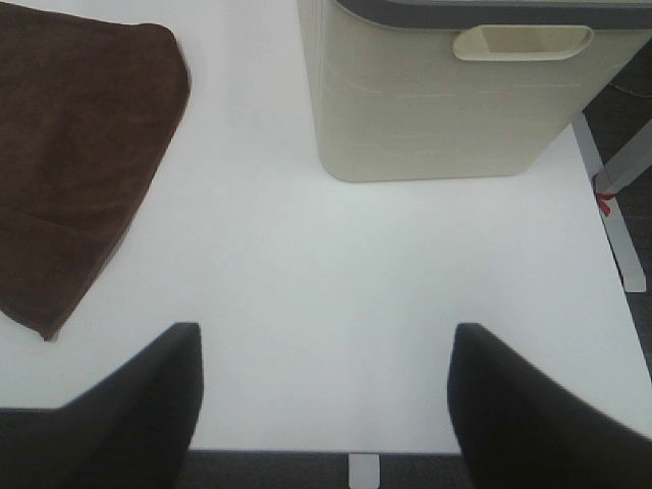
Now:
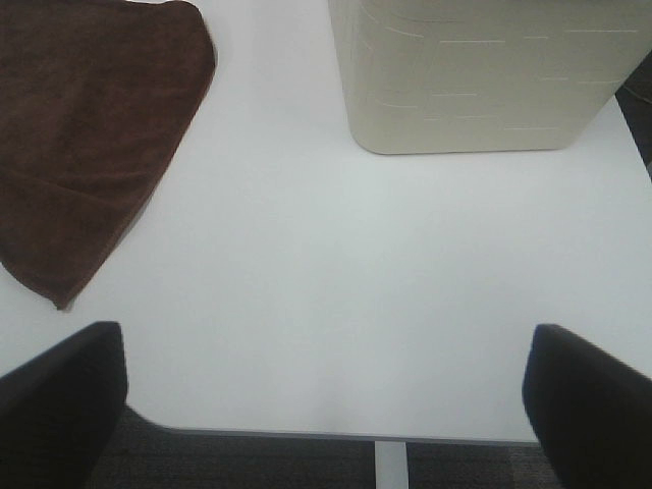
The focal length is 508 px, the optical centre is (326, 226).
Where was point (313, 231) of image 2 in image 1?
[284, 259]
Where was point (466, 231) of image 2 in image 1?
[425, 257]
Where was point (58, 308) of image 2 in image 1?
[45, 339]
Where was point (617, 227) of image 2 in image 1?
[564, 252]
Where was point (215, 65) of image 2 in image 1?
[189, 90]
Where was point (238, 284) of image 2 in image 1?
[214, 313]
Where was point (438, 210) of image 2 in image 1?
[401, 236]
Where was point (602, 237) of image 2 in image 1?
[549, 262]
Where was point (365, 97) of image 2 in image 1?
[332, 135]
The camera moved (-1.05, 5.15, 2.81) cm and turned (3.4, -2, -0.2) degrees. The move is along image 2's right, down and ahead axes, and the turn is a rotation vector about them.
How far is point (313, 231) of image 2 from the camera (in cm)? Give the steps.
In image 1: (284, 259)
Lens distortion: small
Corrected for the turn = (284, 259) rotated by (-3.4, 2, 0.2) degrees = (301, 289)
Disparity in y = 289 - 231 = 58 px
Pixels from centre = 289 - 226 = 63 px
Depth = (focal length * move down - pixels from centre * move ahead) / disparity = (508 * 5.15 - 63 * 2.81) / 58 = (2616.2 - 177.03) / 58 = 2439.17 / 58 = 42.1 cm
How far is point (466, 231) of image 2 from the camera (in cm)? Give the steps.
In image 1: (425, 257)
Lens distortion: small
Corrected for the turn = (425, 257) rotated by (-3.4, 2, 0.2) degrees = (444, 288)
Disparity in y = 288 - 231 = 57 px
Pixels from centre = 288 - 226 = 62 px
Depth = (focal length * move down - pixels from centre * move ahead) / disparity = (508 * 5.15 - 62 * 2.81) / 57 = (2616.2 - 174.22) / 57 = 2441.98 / 57 = 42.8 cm
